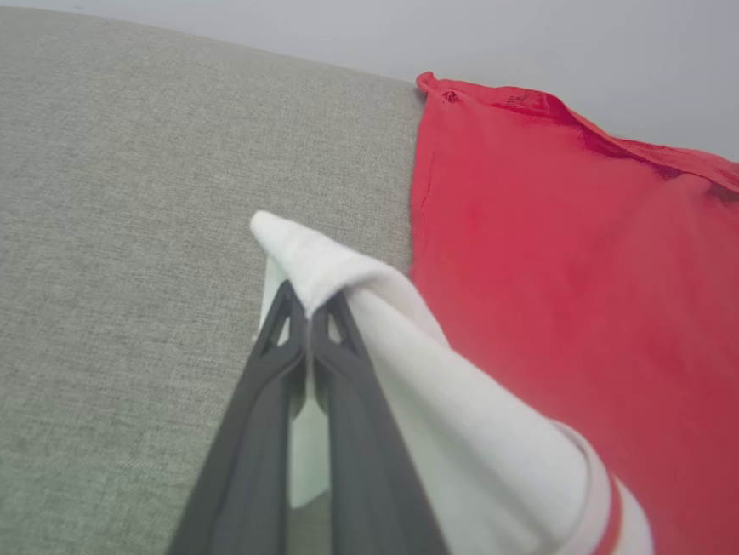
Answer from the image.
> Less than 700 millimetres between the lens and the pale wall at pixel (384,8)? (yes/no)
yes
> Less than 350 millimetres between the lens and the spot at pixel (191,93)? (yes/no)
yes
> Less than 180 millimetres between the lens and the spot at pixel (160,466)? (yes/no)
yes
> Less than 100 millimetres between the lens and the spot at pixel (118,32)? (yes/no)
no
